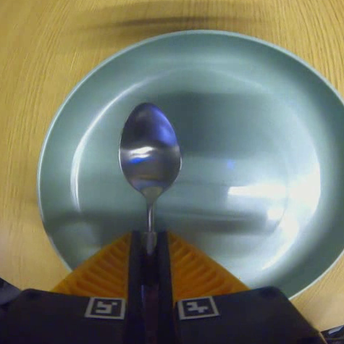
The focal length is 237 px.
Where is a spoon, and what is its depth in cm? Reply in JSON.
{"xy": [150, 152], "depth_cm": 13.4}
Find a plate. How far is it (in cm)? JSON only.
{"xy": [298, 112], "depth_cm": 12.5}
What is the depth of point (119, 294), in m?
0.074
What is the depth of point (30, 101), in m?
0.183
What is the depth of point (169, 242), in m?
0.123
